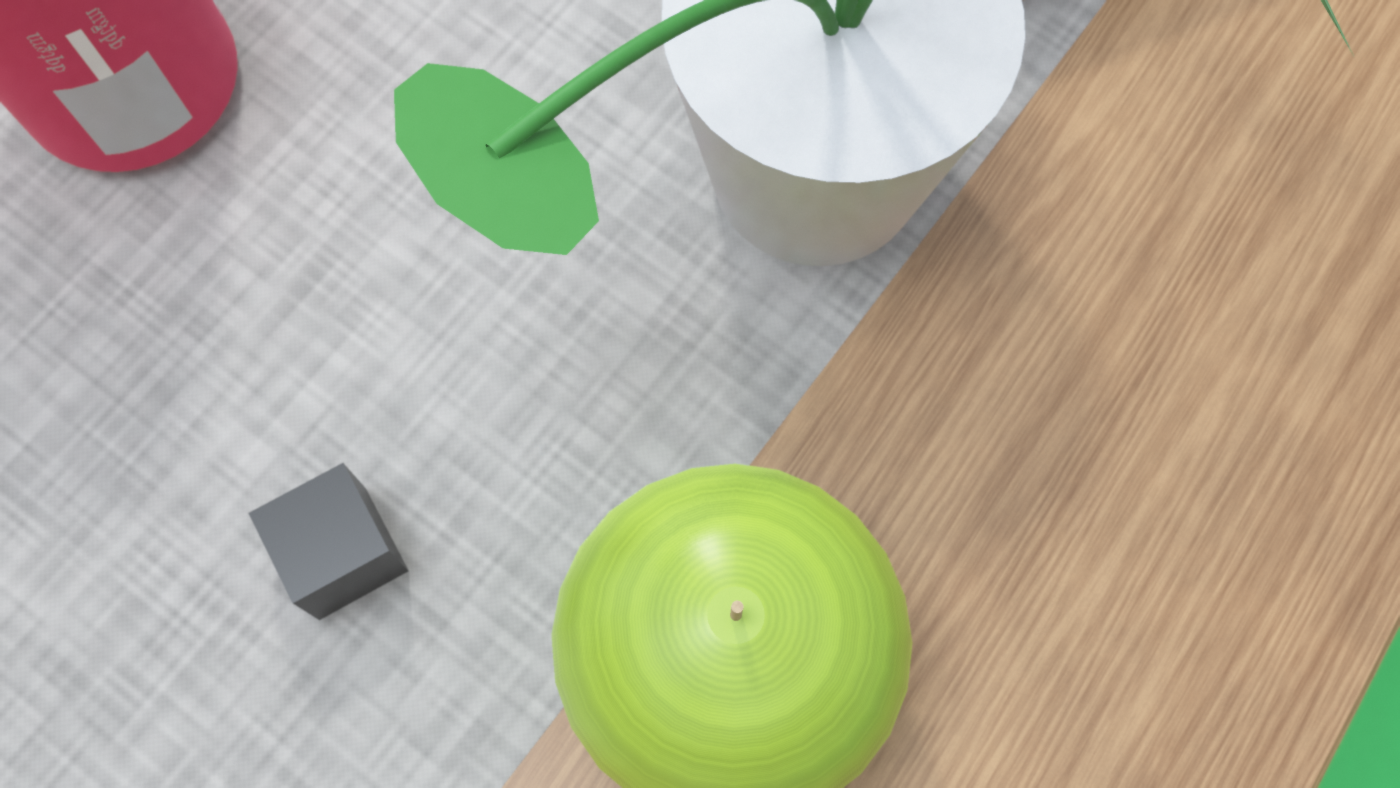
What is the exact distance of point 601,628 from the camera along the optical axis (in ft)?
0.994

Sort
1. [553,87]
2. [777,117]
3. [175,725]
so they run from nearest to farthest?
1. [777,117]
2. [175,725]
3. [553,87]

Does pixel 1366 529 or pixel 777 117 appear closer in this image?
pixel 777 117

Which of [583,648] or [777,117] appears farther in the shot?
[777,117]

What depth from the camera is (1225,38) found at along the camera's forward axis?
1.404ft

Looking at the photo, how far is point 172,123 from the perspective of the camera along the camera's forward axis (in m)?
0.395

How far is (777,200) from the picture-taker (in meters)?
0.350

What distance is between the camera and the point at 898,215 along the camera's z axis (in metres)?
0.368

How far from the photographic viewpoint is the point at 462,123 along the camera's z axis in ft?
0.866

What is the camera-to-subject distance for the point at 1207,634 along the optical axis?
37.1 cm

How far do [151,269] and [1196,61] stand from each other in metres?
0.314

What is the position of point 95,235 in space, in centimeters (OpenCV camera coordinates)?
(-17.4, -4.6, 40.6)

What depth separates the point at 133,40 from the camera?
0.360 meters

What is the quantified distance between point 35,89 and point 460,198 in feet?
0.578

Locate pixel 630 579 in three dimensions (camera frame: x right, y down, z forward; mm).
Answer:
(-15, 40, 303)

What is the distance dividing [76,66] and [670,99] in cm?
16.2

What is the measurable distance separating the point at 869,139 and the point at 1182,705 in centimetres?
16.8
